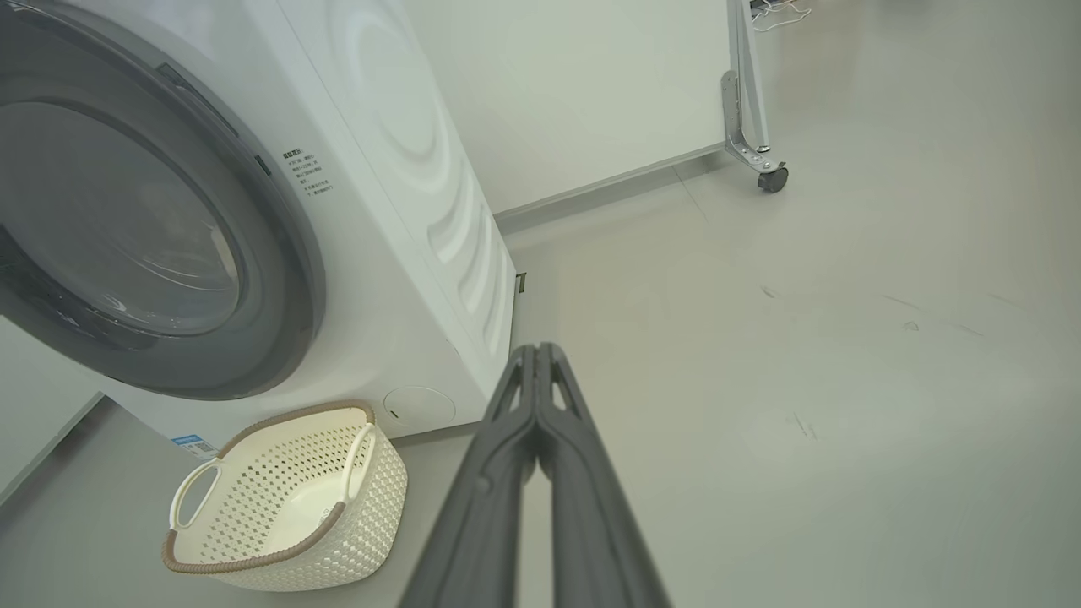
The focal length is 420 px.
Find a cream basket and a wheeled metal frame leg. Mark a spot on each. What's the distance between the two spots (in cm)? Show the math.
Cream basket: at (287, 488), depth ≈ 66.9 cm
Wheeled metal frame leg: at (771, 170), depth ≈ 90.1 cm
Gap across the image ≈ 108.9 cm
Depth gap = 90.1 - 66.9 = 23.2 cm
Distance = sqrt(gap across the image^2 + depth gap^2) = sqrt(108.9^2 + 23.2^2) = 111.3 cm
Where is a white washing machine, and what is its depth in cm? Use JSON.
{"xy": [257, 260], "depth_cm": 45.0}
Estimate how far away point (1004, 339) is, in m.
0.50
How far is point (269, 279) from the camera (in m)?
0.46
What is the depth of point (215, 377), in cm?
53.8
